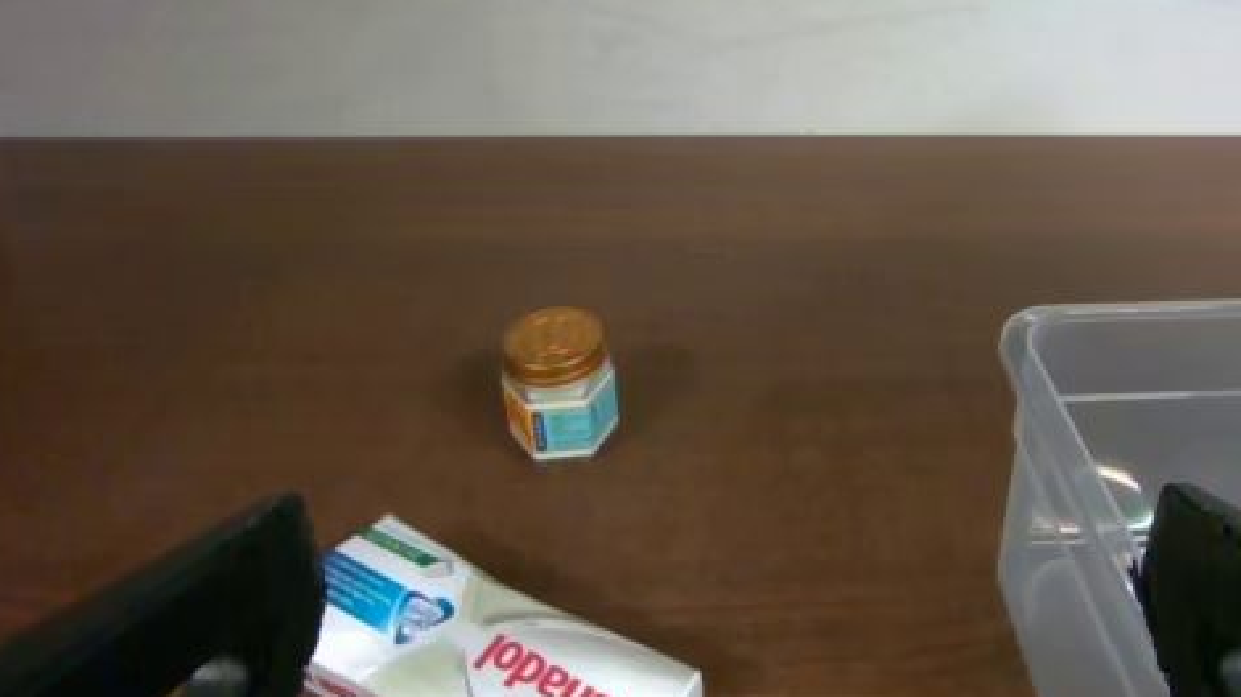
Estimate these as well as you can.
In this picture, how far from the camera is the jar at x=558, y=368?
0.324 meters

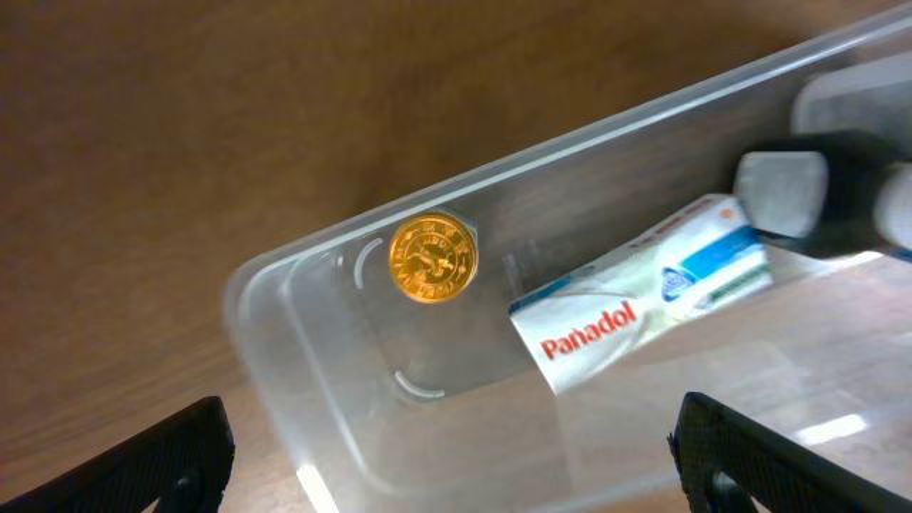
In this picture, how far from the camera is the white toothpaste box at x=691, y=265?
0.221 meters

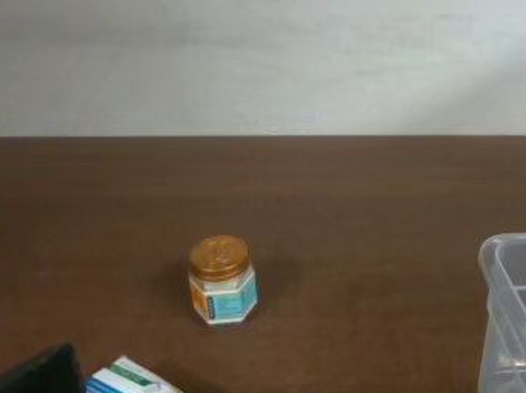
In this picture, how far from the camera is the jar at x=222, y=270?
0.324 meters

